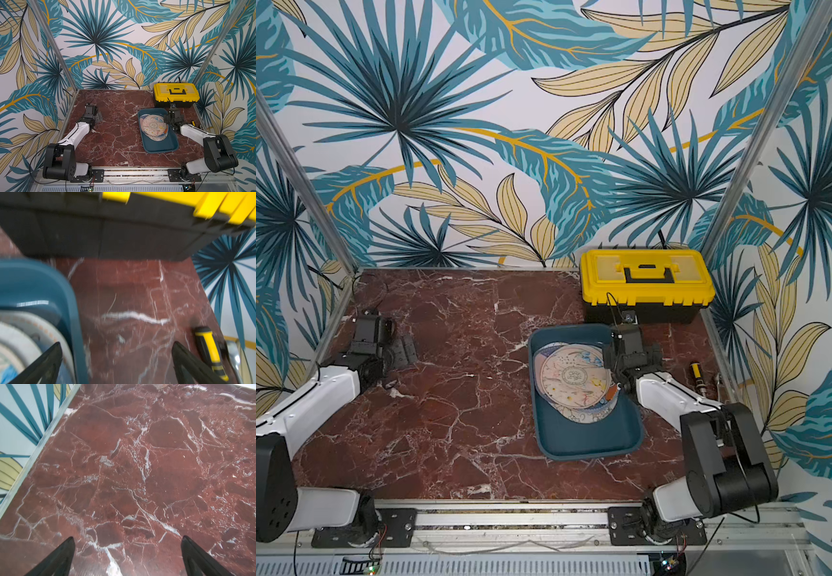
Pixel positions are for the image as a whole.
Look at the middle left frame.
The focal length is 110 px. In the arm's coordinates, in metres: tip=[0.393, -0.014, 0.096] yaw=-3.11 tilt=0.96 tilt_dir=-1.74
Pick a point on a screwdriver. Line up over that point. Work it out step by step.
Screwdriver: pixel (208, 345)
Where the gripper would land: (101, 345)
Error right in the picture ≈ 0.178 m
Error up in the picture ≈ 0.000 m
Picture right, in the arm's axes = (cos(yaw), sin(yaw)) = (cos(-3.11), sin(-3.11)) = (-1.000, -0.032)
Picture up, in the arm's axes = (-sin(yaw), cos(yaw)) = (0.032, -1.000)
Move = error right · picture right + error up · picture up = 0.178 · (-1.000, -0.032) + 0.000 · (0.032, -1.000) = (-0.178, -0.006) m
Goal = tip + move = (0.393, -0.014) + (-0.178, -0.006) = (0.215, -0.020) m
Length of the move = √((-0.178)² + (-0.006)²) = 0.178 m
Lined up before moving (within 0.02 m)? 0.178 ≥ 0.02, so no
